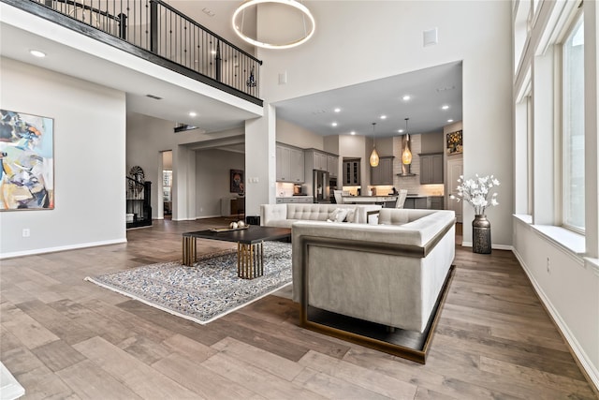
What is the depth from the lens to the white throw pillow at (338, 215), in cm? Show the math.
Edge pixels: (329, 215), (347, 215)
Physical size parallel to the image plane ≈ 31.6 cm
Apparent size = 347 − 329 = 18 px
Focal length ≈ 280 px
Depth = focal length × physical size ÷ apparent size = 280 × 31.6 ÷ 18 = 491.6 cm
